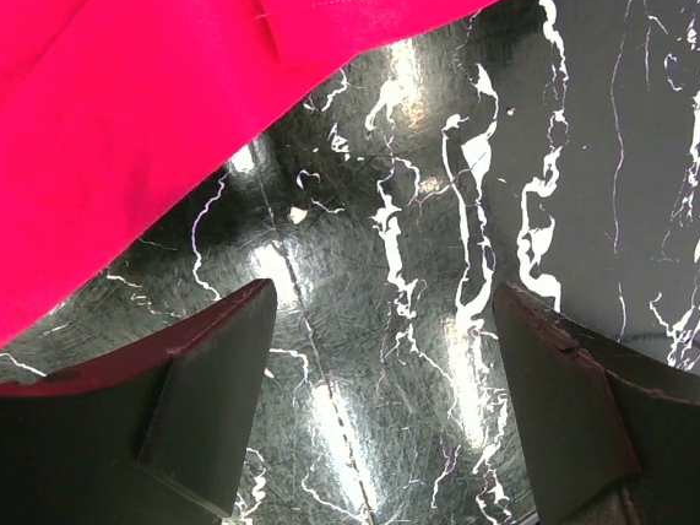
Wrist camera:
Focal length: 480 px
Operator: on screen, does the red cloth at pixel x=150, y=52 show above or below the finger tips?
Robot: In the image, the red cloth at pixel x=150, y=52 is above the finger tips.
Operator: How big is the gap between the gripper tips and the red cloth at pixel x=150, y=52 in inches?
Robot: 3.8 inches in a straight line.
